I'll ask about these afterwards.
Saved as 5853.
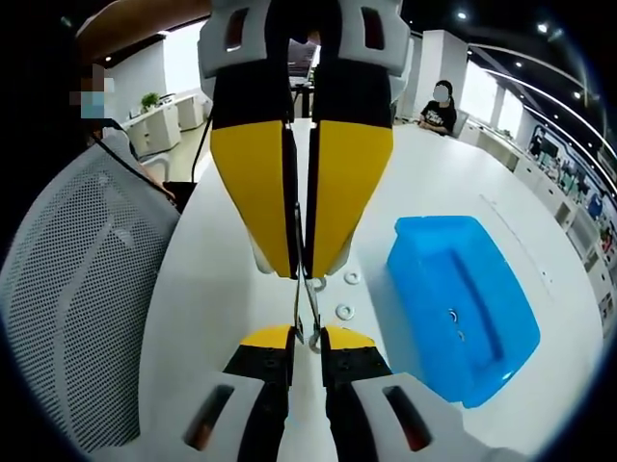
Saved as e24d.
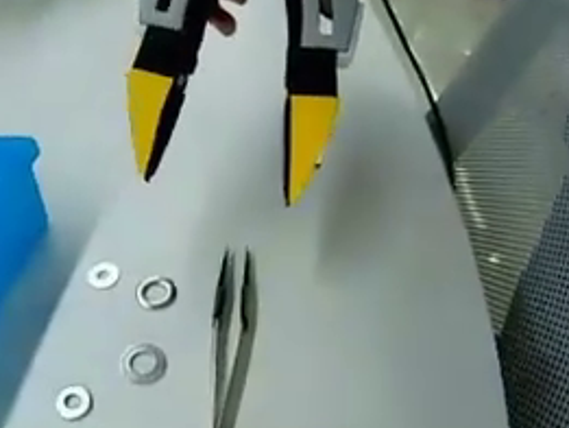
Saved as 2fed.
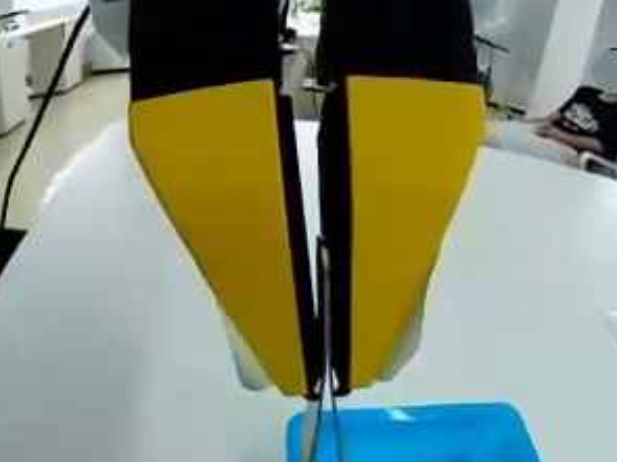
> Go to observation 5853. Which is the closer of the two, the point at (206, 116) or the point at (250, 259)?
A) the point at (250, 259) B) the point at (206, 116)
A)
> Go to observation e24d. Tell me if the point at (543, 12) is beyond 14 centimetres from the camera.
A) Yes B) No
A)
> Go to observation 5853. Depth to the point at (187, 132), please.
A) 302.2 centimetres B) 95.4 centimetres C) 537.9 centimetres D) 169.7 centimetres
A)
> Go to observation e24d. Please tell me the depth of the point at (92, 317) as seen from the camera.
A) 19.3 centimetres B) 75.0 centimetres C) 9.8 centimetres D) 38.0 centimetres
A)
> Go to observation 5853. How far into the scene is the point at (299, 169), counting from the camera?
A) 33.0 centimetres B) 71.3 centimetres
A)
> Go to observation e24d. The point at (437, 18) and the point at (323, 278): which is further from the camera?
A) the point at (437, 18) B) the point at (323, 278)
A)
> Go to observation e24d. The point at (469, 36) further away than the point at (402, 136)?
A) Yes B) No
A)
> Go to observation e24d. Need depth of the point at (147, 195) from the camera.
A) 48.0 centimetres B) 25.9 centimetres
B)
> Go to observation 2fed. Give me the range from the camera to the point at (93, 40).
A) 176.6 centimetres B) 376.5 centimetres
B)
